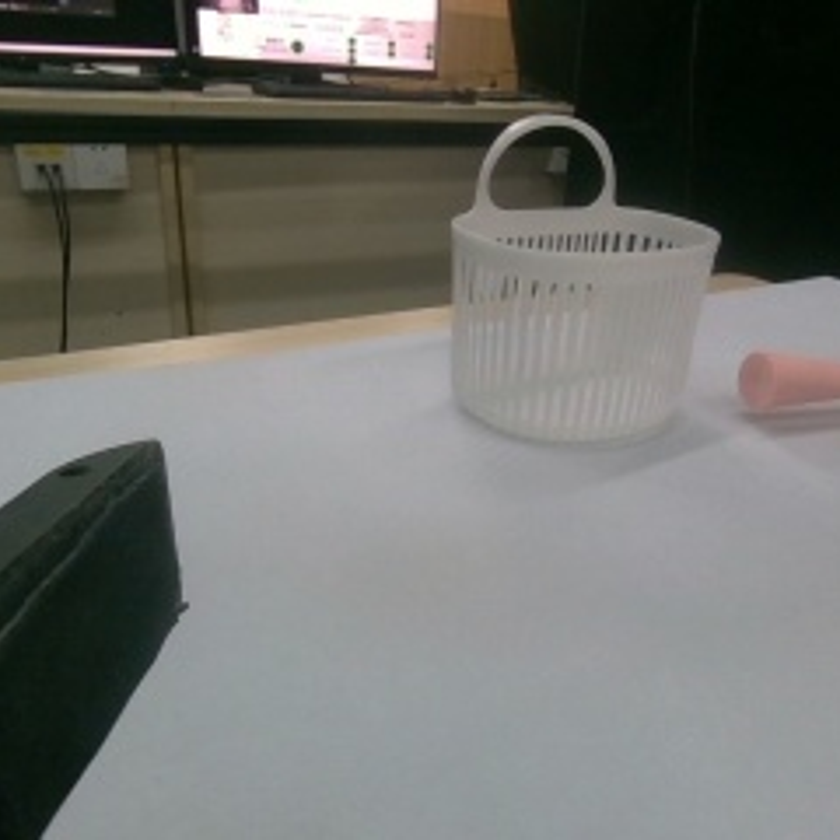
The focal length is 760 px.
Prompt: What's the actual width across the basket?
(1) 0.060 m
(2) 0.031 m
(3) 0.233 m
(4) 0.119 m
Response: 4

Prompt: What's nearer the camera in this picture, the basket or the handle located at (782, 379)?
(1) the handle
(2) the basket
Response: 2

